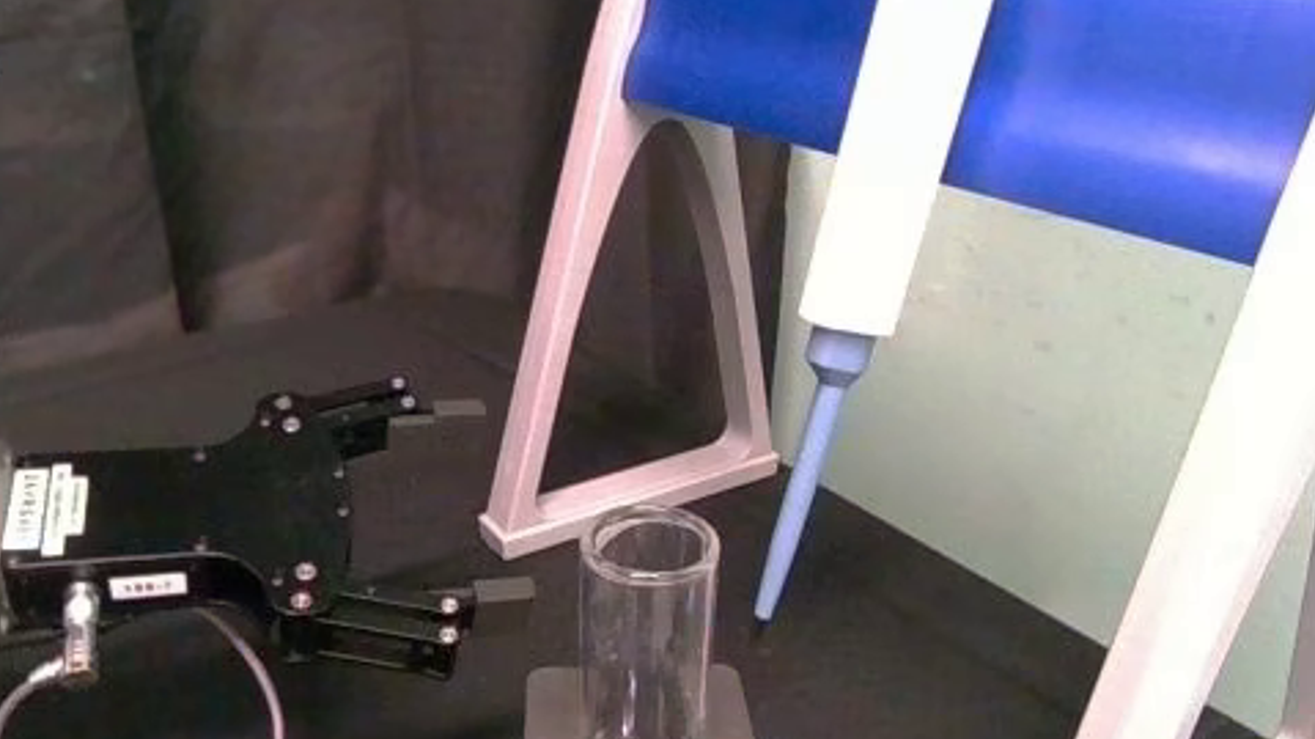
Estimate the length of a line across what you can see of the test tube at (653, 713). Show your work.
Real span ≈ 1.6 cm
Opposite edges: (582, 711), (700, 715)
Span in the image = √((700 - 582)² + (715 - 711)²) = 118 px
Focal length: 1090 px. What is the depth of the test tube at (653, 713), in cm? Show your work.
Depth = focal length · real span / span in the image = 1090 · 1.6 / 118 = 14.8 cm
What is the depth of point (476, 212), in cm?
80.9
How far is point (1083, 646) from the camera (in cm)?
45.5
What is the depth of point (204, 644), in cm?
44.0
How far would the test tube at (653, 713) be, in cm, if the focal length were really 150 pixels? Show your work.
Depth = focal length · real span / span in the image = 150 · 1.6 / 118 = 2.0 cm
